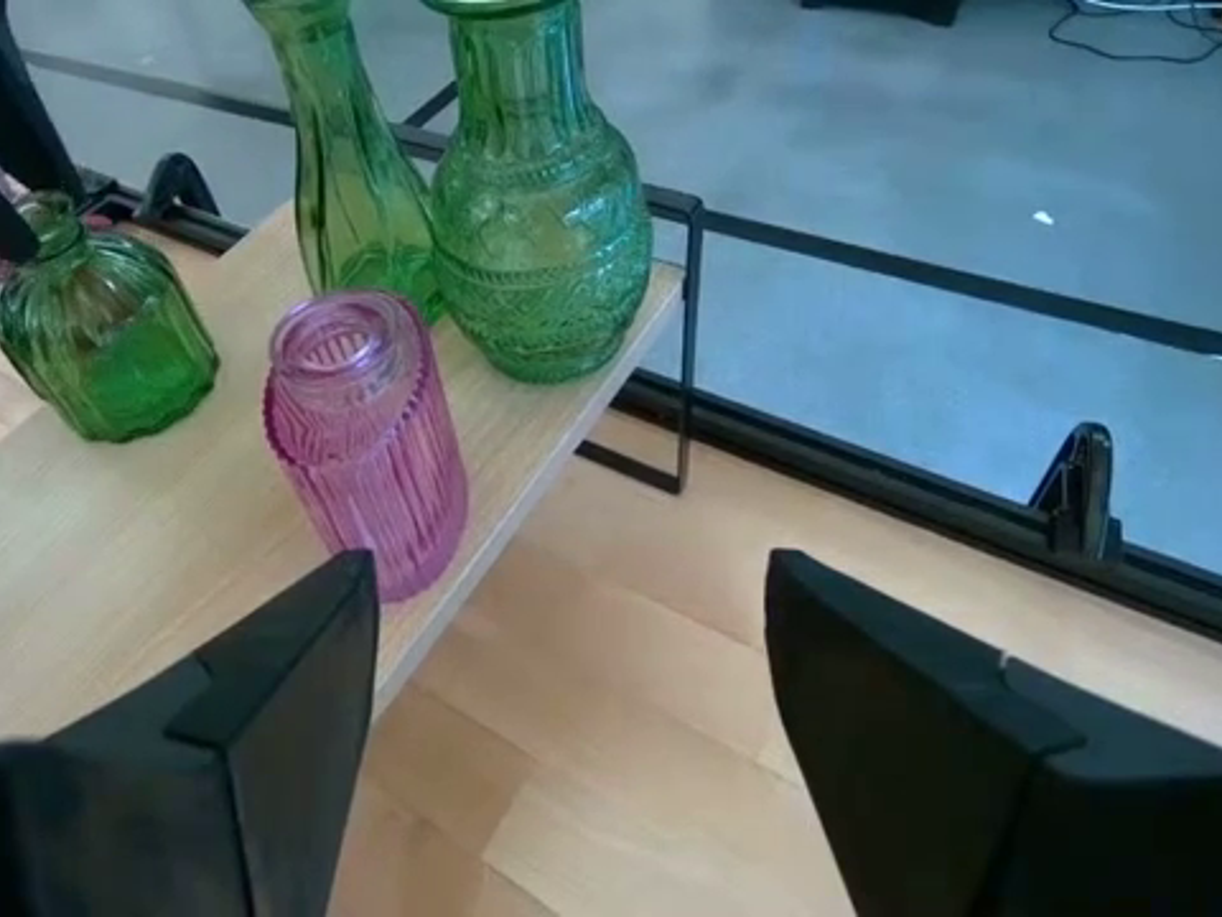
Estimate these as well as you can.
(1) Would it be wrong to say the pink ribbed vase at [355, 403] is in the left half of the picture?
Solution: no
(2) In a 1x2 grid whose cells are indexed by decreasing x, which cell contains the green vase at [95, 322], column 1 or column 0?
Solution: column 1
